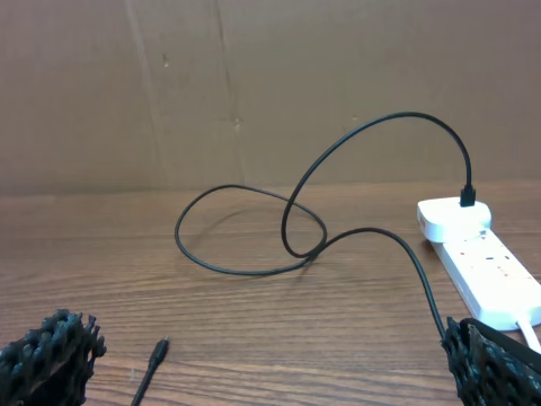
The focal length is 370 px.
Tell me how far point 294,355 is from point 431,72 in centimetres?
43.3

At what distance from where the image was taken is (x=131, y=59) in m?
0.586

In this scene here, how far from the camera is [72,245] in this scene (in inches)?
20.80

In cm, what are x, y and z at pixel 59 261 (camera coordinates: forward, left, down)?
(49.3, 28.3, 7.8)

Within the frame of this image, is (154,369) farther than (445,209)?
No

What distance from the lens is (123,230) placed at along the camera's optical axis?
21.81 inches

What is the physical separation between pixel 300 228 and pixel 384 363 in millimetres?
233

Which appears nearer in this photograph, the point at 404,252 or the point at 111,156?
the point at 404,252

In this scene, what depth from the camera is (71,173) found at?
71.1 centimetres

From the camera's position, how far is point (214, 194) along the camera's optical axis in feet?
2.076

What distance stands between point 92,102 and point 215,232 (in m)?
0.338

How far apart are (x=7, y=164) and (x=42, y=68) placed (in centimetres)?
23.0

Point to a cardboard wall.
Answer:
(257,91)

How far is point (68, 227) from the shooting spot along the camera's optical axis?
584 mm

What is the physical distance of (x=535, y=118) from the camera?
523 mm

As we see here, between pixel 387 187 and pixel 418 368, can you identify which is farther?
pixel 387 187

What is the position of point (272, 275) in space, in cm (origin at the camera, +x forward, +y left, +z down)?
(41.2, -0.2, 8.2)

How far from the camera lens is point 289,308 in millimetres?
360
